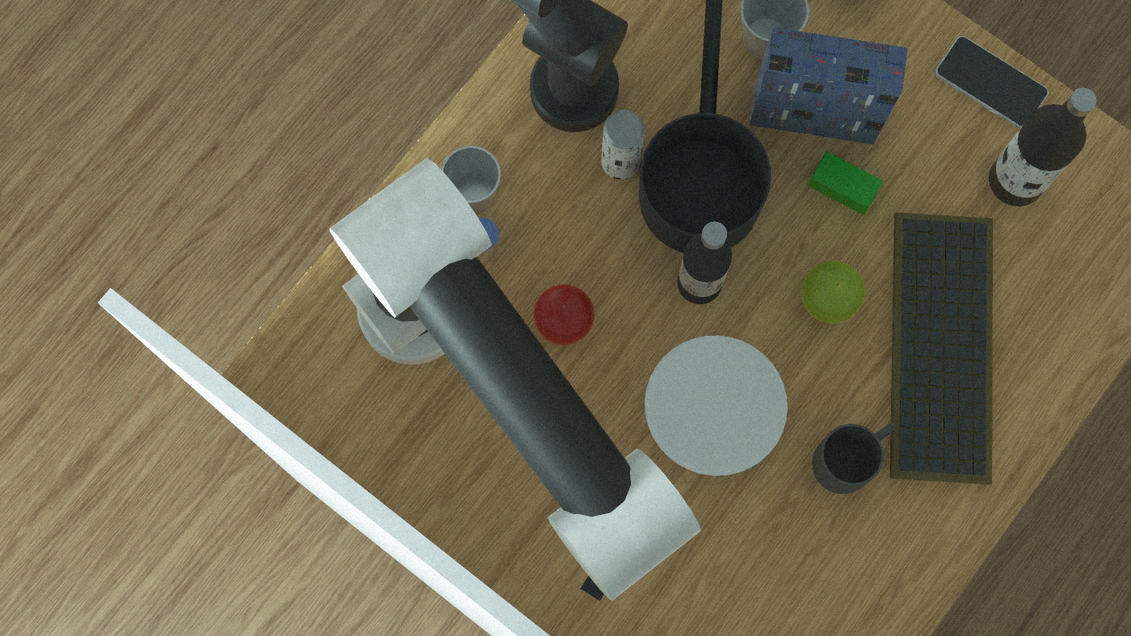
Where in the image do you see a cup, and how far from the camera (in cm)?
(768, 17), 231.4 cm

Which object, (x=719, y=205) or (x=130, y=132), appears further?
(x=130, y=132)

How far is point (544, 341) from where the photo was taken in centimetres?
221.4

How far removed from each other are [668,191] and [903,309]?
0.350 meters

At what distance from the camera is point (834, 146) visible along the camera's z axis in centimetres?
227.7

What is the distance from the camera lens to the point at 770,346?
7.258 ft

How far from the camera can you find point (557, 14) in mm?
1835

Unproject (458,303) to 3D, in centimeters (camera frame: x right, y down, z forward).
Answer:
(-10.4, -1.5, 163.2)

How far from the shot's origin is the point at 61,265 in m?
3.131

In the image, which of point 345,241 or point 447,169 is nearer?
point 345,241

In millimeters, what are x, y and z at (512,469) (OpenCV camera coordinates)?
(-69, 197, 2174)

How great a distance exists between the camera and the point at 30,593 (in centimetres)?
298.9

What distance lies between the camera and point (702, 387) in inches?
86.42

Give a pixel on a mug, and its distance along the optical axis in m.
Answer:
[849,458], 2.173 m

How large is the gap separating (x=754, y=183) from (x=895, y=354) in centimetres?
29.8

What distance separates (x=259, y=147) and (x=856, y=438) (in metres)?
1.479

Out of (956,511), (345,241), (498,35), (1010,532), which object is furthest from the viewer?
(498,35)

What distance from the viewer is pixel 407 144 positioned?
3187 mm

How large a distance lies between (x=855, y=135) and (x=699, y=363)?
0.380m
